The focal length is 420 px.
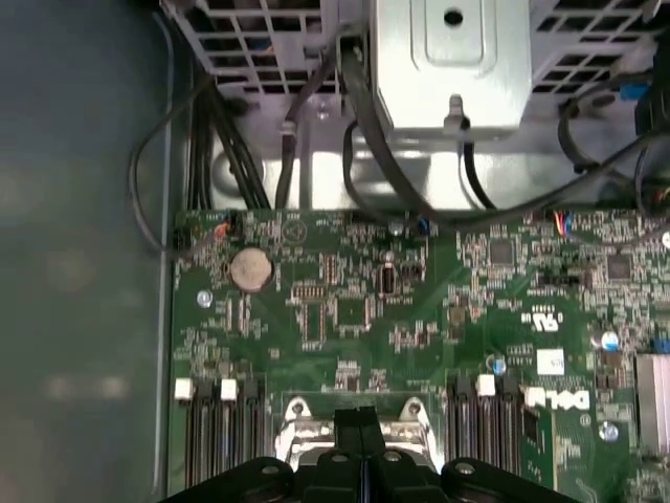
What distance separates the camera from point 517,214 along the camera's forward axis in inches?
7.78

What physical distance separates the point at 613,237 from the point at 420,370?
4.61 inches

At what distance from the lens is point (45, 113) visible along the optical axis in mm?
121

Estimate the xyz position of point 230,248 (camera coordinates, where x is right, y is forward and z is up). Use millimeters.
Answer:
(-51, 206, 3)

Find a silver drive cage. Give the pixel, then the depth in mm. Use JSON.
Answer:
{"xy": [450, 53], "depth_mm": 129}

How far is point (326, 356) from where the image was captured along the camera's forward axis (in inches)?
7.93

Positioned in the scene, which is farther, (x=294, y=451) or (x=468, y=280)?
(x=468, y=280)

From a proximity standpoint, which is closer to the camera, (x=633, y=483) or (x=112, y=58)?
(x=112, y=58)

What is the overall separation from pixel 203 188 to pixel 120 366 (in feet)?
0.333

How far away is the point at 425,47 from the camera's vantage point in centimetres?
12.9

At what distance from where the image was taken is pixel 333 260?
20.5 cm

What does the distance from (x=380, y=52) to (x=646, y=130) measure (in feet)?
0.371

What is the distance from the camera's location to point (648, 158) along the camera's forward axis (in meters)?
0.216

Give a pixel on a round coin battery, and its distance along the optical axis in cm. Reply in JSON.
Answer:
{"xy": [250, 269], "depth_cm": 20.0}

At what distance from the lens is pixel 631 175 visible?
203mm

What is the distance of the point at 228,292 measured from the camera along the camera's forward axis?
0.205 m

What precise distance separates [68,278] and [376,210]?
0.135m

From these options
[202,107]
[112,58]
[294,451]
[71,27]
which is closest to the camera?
[71,27]

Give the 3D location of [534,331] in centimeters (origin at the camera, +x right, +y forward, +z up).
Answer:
(9.8, 20.1, -3.7)
